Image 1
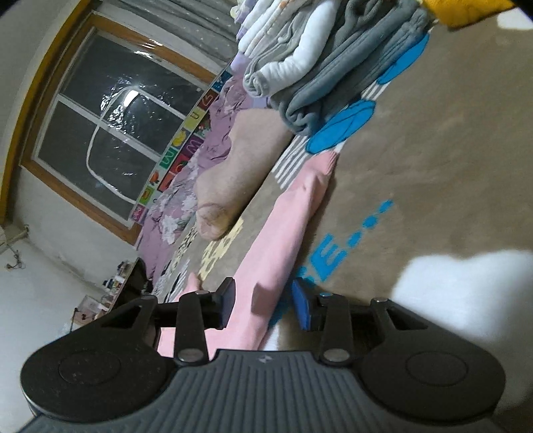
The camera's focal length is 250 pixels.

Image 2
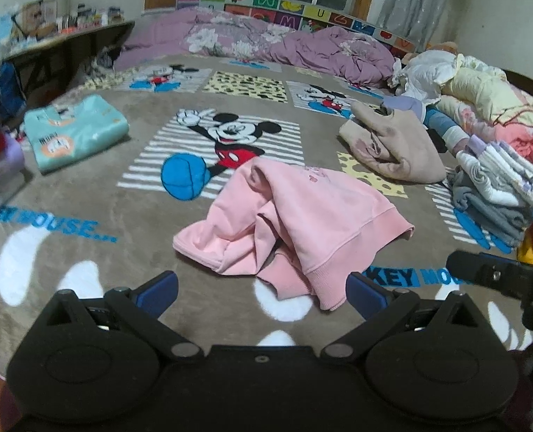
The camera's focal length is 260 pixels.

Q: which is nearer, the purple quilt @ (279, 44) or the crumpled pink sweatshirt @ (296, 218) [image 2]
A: crumpled pink sweatshirt
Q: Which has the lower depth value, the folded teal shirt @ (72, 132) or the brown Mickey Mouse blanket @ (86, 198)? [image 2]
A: brown Mickey Mouse blanket
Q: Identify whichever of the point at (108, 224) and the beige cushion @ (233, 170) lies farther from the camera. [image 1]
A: point at (108, 224)
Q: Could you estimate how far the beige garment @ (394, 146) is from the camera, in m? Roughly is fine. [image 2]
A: 0.5
